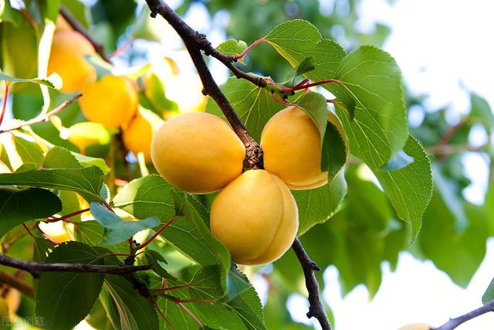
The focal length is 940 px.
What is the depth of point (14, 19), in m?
0.741
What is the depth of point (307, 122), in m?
0.490
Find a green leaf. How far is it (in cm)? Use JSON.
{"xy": [372, 104], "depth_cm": 47.8}
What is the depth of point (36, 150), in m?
0.617
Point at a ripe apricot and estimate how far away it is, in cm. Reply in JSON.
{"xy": [255, 218], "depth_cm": 46.2}
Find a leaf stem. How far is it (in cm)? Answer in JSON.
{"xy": [158, 233], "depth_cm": 49.7}
